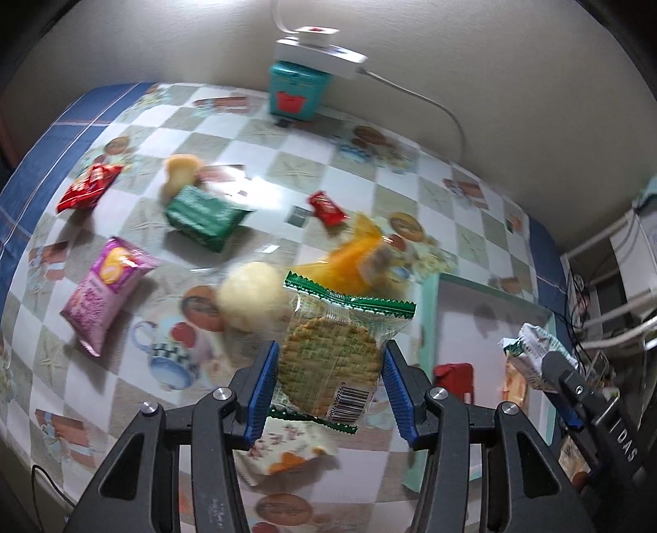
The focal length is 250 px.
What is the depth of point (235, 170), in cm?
26.2
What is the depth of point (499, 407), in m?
0.064
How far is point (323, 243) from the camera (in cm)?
25.8
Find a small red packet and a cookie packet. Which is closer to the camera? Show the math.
Small red packet: at (327, 211), depth ~ 25.6 cm
Cookie packet: at (329, 361), depth ~ 10.9 cm
Depths: 10.9 < 25.6
Closer to the camera: cookie packet
